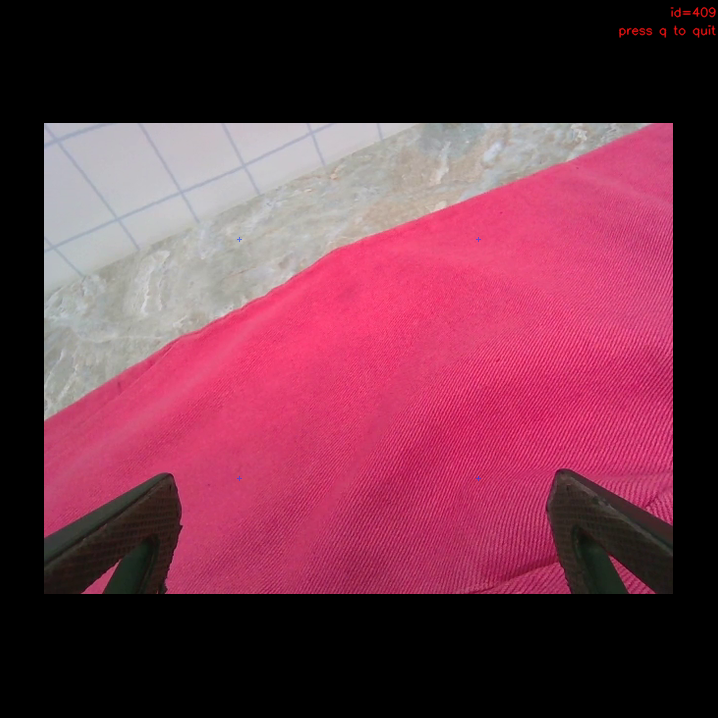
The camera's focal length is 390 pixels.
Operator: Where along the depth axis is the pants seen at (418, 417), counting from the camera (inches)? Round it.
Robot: 7
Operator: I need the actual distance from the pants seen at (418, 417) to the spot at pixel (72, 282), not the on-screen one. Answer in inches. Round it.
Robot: 17
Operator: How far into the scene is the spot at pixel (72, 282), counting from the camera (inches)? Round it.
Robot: 17
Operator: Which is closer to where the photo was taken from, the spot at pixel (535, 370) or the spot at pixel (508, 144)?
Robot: spot at pixel (535, 370)
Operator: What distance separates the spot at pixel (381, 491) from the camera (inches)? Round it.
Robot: 6
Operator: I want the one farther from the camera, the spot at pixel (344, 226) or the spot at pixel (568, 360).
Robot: spot at pixel (344, 226)
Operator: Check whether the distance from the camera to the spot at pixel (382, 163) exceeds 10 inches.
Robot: Yes.
